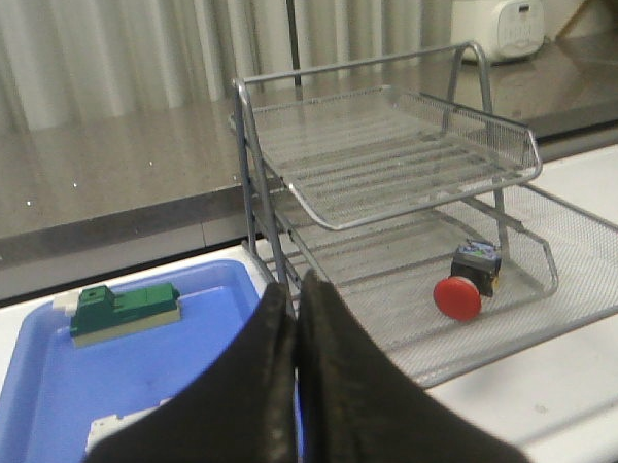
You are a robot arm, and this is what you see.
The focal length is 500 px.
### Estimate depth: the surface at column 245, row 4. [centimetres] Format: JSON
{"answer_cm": 130.6}

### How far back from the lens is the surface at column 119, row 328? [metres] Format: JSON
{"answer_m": 0.580}

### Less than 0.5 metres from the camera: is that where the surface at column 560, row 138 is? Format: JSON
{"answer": false}

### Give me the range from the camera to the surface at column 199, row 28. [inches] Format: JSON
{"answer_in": 50.0}

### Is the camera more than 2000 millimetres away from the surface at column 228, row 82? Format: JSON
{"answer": false}

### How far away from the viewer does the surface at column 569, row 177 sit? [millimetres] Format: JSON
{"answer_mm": 851}

